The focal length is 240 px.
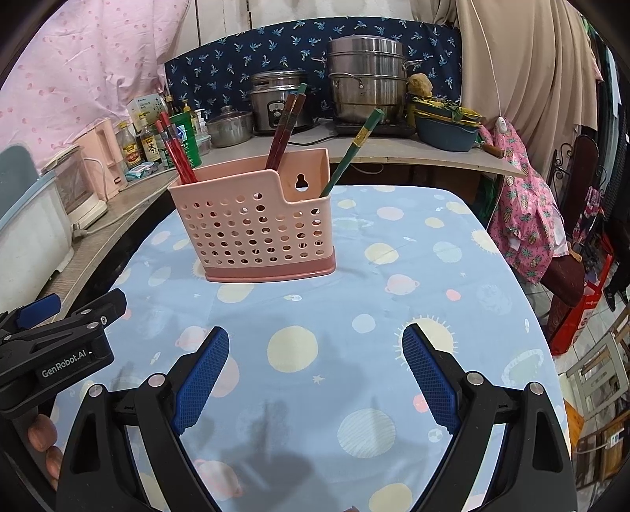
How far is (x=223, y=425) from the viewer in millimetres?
178

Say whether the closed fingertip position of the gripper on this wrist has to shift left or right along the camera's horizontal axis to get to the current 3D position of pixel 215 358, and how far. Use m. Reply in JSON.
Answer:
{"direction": "left", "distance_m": 0.043}

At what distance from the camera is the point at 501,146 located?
0.666 meters

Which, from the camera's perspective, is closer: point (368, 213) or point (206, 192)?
point (206, 192)

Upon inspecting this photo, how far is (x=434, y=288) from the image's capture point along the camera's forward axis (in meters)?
0.275

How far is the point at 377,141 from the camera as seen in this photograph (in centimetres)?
68.5

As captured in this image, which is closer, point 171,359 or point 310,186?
point 171,359

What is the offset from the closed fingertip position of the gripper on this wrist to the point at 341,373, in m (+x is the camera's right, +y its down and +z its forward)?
(0.022, 0.066, 0.085)

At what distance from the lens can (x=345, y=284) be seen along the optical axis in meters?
0.296

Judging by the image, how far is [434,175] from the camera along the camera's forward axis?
68.2cm

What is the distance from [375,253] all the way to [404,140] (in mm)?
592

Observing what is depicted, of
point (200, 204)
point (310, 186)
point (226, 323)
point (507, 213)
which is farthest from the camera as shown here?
point (507, 213)

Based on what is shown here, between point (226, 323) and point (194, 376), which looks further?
point (226, 323)

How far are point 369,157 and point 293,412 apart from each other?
57.4 cm

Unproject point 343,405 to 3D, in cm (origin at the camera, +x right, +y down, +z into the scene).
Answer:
(2.4, 12.5, 19.0)

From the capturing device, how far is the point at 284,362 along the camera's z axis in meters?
0.228

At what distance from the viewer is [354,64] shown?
1.836ft

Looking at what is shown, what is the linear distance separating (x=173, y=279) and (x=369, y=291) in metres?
0.290

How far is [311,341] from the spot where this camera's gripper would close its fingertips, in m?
0.121

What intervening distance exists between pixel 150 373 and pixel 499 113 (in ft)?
4.624

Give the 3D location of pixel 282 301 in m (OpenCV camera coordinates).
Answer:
(-0.040, 0.043, 0.285)

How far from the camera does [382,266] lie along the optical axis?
0.313 metres

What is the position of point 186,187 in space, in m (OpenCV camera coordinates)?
(-0.140, -0.083, 0.227)

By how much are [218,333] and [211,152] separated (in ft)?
2.884

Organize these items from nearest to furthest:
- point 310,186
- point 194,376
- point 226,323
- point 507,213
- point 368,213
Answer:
point 194,376 → point 226,323 → point 310,186 → point 368,213 → point 507,213

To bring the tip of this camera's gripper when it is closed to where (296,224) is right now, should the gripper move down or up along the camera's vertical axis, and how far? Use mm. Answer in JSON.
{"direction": "up", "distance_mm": 81}

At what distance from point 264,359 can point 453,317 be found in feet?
0.692
